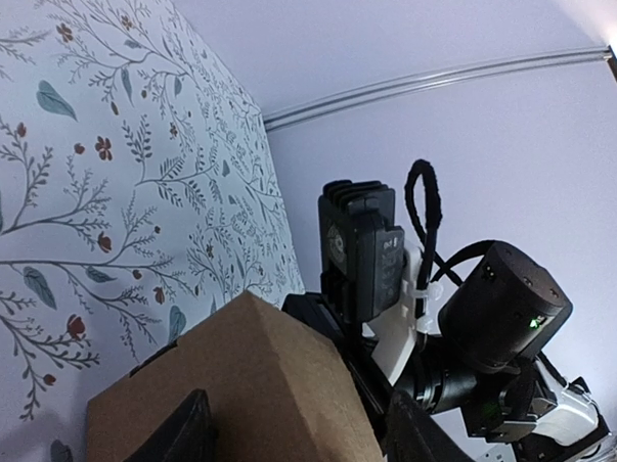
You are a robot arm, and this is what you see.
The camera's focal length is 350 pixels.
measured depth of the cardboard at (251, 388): 0.093 meters
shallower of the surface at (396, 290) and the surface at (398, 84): the surface at (396, 290)
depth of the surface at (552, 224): 0.637 meters
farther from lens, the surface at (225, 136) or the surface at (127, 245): the surface at (225, 136)
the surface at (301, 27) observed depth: 0.456 meters
